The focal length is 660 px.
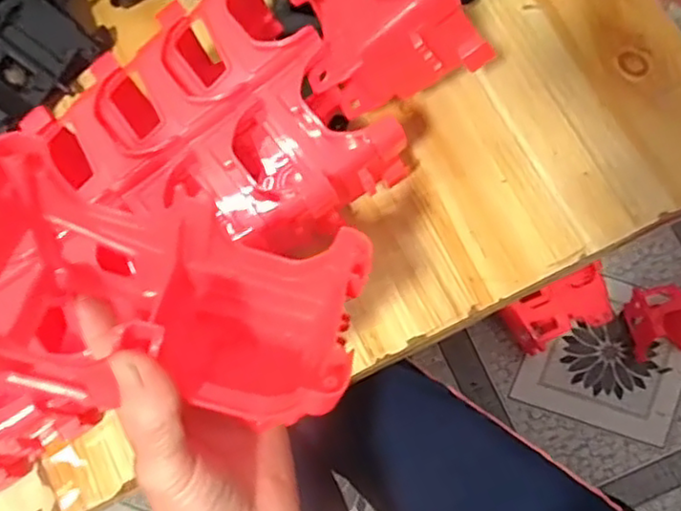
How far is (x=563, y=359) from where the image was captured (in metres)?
0.949

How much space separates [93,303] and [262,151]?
0.440 ft

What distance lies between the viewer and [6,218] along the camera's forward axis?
0.265 m

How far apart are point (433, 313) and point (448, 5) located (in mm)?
181

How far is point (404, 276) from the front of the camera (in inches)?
16.97

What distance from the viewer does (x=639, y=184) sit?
44.8cm

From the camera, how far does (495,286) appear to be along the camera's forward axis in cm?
42.7

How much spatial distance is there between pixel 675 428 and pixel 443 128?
2.211 ft

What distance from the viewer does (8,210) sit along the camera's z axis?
0.871 feet

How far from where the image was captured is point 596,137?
1.509ft

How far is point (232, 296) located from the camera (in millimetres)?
303

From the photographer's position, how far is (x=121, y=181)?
37.6cm

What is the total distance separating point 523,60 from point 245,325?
0.997 ft

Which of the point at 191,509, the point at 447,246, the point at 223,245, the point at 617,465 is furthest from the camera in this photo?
the point at 617,465

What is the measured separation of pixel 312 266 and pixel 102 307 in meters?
0.107

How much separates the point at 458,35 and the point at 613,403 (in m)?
0.721

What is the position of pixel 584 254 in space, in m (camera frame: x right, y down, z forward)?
(0.159, 0.001, 0.431)

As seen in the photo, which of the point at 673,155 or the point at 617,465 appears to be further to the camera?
the point at 617,465

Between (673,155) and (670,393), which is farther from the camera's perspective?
(670,393)

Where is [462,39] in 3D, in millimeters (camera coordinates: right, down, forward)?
(66, -115, 368)

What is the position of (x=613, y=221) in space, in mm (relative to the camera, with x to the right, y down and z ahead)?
(182, -21, 440)

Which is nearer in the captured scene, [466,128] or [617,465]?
[466,128]

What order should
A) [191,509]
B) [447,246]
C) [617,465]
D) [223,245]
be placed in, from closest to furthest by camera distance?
[191,509], [223,245], [447,246], [617,465]
